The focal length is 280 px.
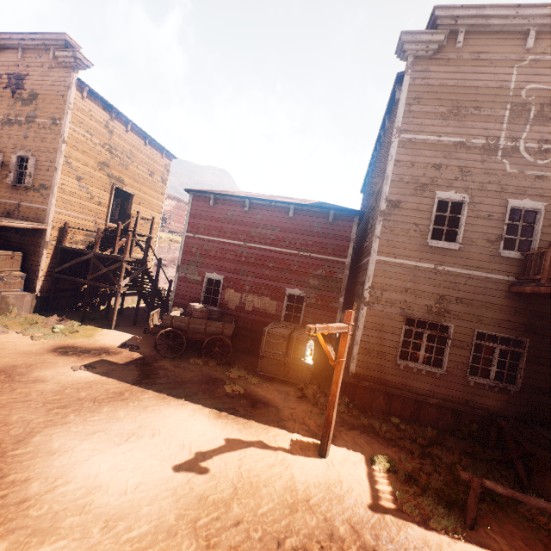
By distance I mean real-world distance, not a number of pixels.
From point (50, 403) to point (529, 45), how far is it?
53.3 ft

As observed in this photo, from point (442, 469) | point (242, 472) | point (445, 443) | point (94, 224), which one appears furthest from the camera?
point (94, 224)

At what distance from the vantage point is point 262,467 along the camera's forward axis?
5613mm

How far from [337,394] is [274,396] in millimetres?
3287

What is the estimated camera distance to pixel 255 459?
5.79 meters

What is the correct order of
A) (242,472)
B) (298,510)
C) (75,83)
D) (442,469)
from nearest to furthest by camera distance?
(298,510) < (242,472) < (442,469) < (75,83)

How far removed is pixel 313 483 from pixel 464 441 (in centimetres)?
537

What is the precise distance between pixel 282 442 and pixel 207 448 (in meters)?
1.78

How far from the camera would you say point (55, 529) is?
371 cm

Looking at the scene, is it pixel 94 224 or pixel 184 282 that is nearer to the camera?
pixel 184 282

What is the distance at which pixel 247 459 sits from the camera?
5746 mm

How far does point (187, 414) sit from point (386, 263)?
7240mm

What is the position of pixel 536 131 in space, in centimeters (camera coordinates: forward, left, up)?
(816, -774, 427)

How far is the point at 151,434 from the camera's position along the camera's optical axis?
236 inches

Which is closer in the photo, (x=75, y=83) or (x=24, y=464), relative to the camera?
(x=24, y=464)

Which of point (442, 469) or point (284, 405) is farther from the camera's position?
point (284, 405)

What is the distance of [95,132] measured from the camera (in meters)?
14.2

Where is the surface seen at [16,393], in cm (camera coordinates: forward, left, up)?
(658, 618, -281)

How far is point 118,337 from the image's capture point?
1173cm

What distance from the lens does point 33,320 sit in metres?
11.6

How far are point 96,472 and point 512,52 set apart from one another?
48.8ft

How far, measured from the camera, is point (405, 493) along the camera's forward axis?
5.57m

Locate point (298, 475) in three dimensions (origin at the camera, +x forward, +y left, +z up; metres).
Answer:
(5.55, -0.46, -4.03)
